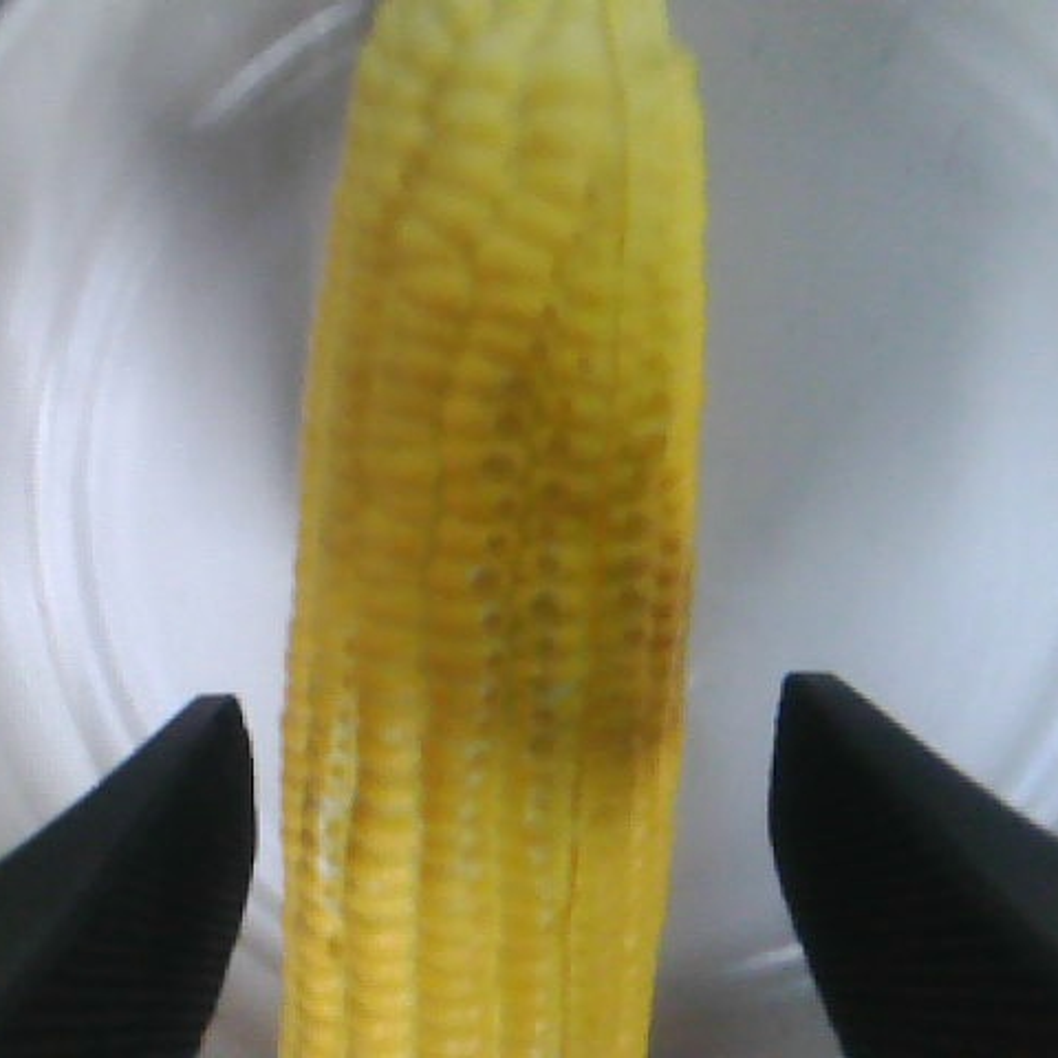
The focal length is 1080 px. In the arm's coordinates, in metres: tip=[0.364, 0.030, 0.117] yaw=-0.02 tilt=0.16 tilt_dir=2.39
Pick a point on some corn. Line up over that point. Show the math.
Corn: at (503, 395)
Spot straight below the gripper: (513, 754)
Offset right in the image ≈ -0.002 m
Offset up in the image ≈ 0.040 m
Image right, in the arm's axes = (cos(yaw), sin(yaw)) = (cos(-0.02), sin(-0.02)) = (1.000, -0.020)
Image up, in the arm's axes = (-sin(yaw), cos(yaw)) = (0.020, 1.000)
Move = offset right * image right + offset up * image up = -0.002 * (1.000, -0.020) + 0.040 * (0.020, 1.000) = (-0.001, 0.040) m
New position = tip + move = (0.364, 0.030) + (-0.001, 0.040) = (0.363, 0.070) m
Length of the move = sqrt((-0.001)^2 + 0.040^2) = 0.040 m
Lined up to begin with (within 0.02 m)? 0.040 >= 0.02, so no
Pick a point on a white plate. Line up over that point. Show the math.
White plate: at (973, 446)
Spot straight below the gripper: (513, 754)
Offset right in the image ≈ 0.059 m
Offset up in the image ≈ 0.027 m
Image right, in the arm's axes = (cos(yaw), sin(yaw)) = (cos(-0.02), sin(-0.02)) = (1.000, -0.020)
Image up, in the arm's axes = (-sin(yaw), cos(yaw)) = (0.020, 1.000)
Move = offset right * image right + offset up * image up = 0.059 * (1.000, -0.020) + 0.027 * (0.020, 1.000) = (0.060, 0.026) m
New position = tip + move = (0.364, 0.030) + (0.060, 0.026) = (0.424, 0.056) m
Length of the move = sqrt(0.060^2 + 0.026^2) = 0.065 m
Lined up to begin with (within 0.02 m)? 0.065 >= 0.02, so no
